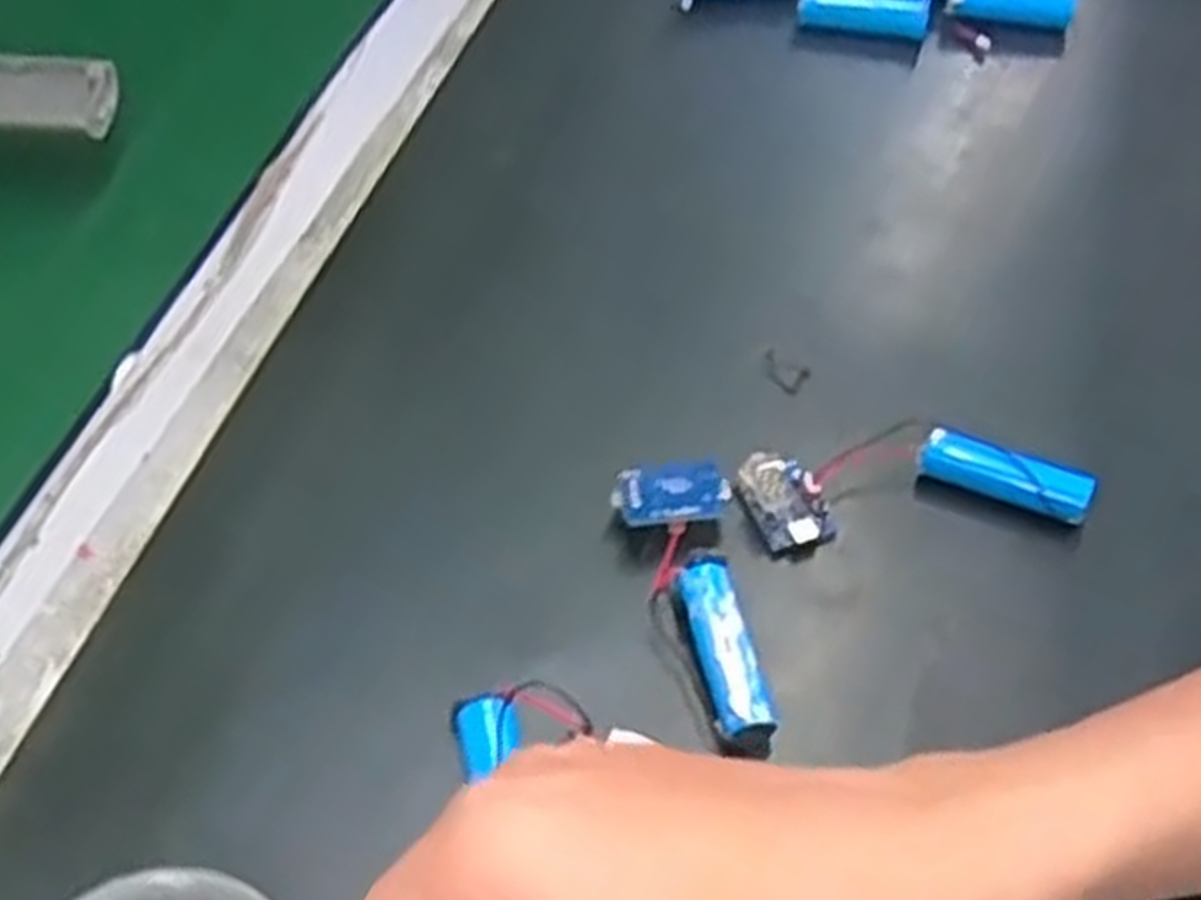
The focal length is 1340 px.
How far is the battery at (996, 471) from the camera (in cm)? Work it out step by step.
Opposite edges: (920, 447), (1091, 504)
True size ≈ 5.4 cm
Size in pixels = √((1091 − 920)² + (504 − 447)²) = 180 px
Depth = focal length × true size ÷ size in pixels = 1340 × 5.4 ÷ 180 = 40.2 cm
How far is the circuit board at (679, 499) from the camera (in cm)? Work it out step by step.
Opposite edges: (612, 501), (731, 488)
True size ≈ 3.4 cm
Size in pixels = √((731 − 612)² + (501 − 488)²) = 120 px
Depth = focal length × true size ÷ size in pixels = 1340 × 3.4 ÷ 120 = 38.0 cm
